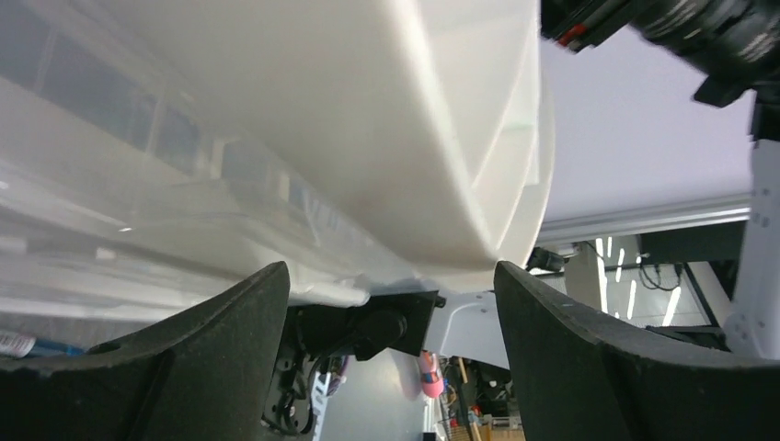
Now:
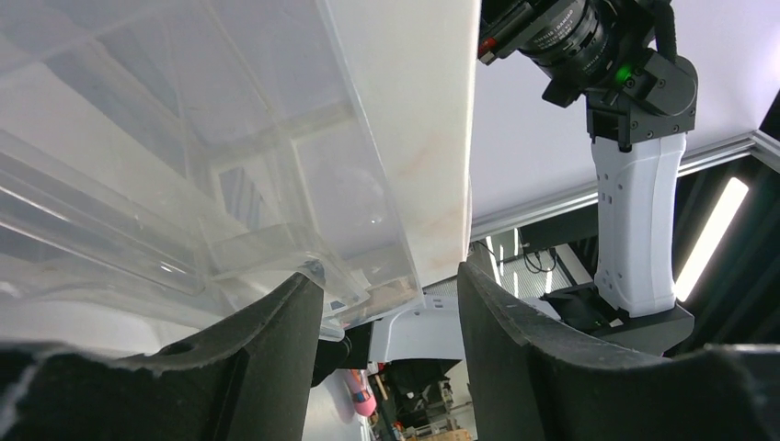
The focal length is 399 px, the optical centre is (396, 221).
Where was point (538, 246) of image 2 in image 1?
[661, 259]
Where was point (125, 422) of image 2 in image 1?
on the gripper
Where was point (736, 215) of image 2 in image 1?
out of view
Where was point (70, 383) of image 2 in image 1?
on the gripper
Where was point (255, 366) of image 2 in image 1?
on the gripper
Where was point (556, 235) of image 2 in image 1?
[691, 250]
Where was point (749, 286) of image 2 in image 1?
out of view
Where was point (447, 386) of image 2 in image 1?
hidden
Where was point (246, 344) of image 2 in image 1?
on the gripper
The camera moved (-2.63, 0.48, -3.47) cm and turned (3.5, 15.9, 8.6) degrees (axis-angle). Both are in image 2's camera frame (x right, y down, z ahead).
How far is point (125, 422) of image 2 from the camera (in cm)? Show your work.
In image 1: it moves with the camera, so can't triangulate
Depth ≈ 4.4 cm
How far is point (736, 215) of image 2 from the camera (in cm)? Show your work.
In image 1: out of view, so can't triangulate
Depth ≈ 254.8 cm
